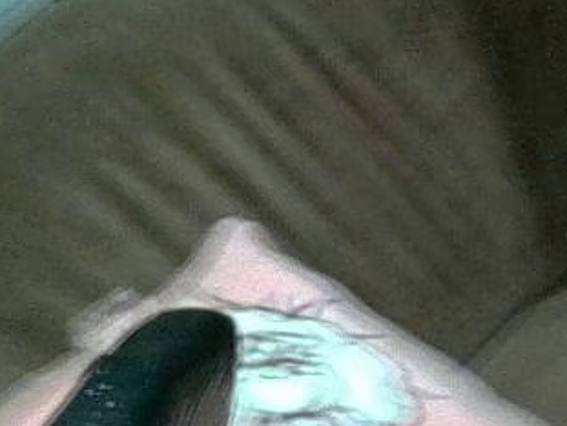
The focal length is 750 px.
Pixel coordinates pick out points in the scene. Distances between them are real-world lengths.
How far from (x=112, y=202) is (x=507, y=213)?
0.289 m

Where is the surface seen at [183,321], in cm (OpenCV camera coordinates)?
(-1.2, 1.4, 9.5)

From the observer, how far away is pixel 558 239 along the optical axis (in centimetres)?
57.3

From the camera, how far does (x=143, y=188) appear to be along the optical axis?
1.655 feet

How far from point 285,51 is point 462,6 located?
13.4cm

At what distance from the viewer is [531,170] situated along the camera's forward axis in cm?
55.8

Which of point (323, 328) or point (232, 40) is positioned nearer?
point (323, 328)

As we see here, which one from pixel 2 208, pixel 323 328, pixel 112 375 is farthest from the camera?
pixel 2 208

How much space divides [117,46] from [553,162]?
32.2cm

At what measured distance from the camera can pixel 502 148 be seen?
1.825ft

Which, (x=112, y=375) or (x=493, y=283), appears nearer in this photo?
(x=112, y=375)

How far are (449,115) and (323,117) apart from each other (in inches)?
3.74

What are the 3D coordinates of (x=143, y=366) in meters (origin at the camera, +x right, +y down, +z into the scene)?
(-0.015, 0.016, 0.081)

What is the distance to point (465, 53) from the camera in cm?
54.8

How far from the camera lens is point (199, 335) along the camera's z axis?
0.300 feet

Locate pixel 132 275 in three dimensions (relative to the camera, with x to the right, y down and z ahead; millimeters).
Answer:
(-94, 41, 489)

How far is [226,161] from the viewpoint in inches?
20.60

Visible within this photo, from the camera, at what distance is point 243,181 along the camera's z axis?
52.4 cm

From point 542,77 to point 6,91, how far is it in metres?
0.363

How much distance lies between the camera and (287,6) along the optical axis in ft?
1.784

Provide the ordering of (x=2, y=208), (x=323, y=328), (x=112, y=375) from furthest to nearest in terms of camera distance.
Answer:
1. (x=2, y=208)
2. (x=323, y=328)
3. (x=112, y=375)

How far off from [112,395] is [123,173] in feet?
1.438
